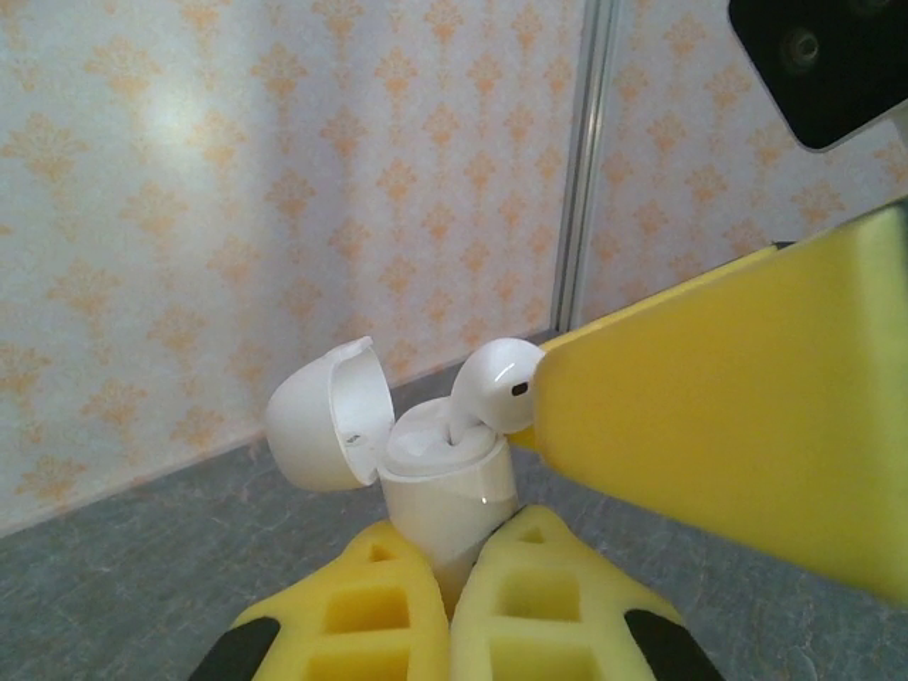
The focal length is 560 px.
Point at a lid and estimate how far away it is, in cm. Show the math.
Location: (329, 414)
Endpoints: (309, 363), (355, 487)
Size in the image = √((355 - 309)² + (487 - 363)²) = 132 px
Real size ≈ 2.0 cm
Depth = focal length · real size / size in the image = 560 · 2.0 / 132 = 8.5 cm
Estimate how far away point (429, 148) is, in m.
0.72
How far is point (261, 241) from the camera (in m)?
0.62
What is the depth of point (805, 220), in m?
0.69
